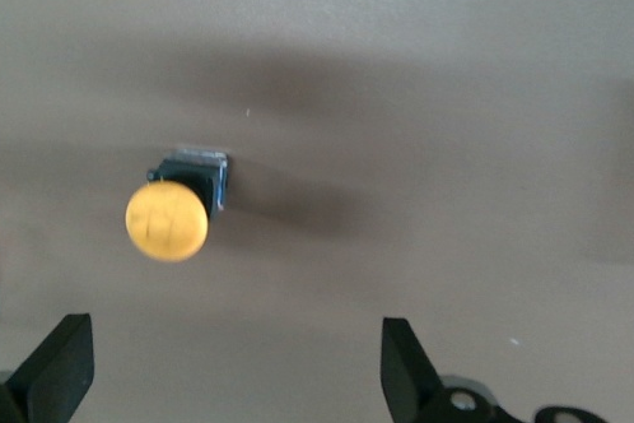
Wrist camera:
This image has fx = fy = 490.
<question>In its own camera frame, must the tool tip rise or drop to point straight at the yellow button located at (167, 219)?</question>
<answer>As shown by the wrist cam, the gripper reaches the yellow button located at (167, 219) in aim by moving up.</answer>
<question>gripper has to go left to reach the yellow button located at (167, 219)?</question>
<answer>yes</answer>
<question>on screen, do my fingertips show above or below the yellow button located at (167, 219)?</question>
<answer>In the shot, the fingertips are below the yellow button located at (167, 219).</answer>
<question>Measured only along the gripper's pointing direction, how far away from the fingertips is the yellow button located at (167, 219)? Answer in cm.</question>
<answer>To be level with the yellow button located at (167, 219), the gripper must still advance 7.0cm.</answer>
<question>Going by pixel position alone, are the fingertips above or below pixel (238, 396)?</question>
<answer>The fingertips appear above pixel (238, 396) in the photo.</answer>
